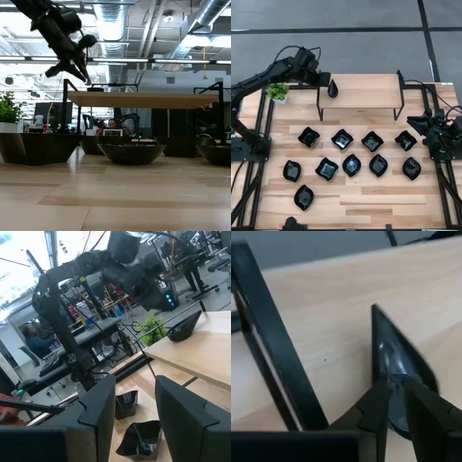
- how much the gripper must go left-right, up-down and front-back for touching the teardrop plate at (393,354), in cm? No need to be exact.
- That's 0 cm to the left, 1 cm up and 3 cm forward.
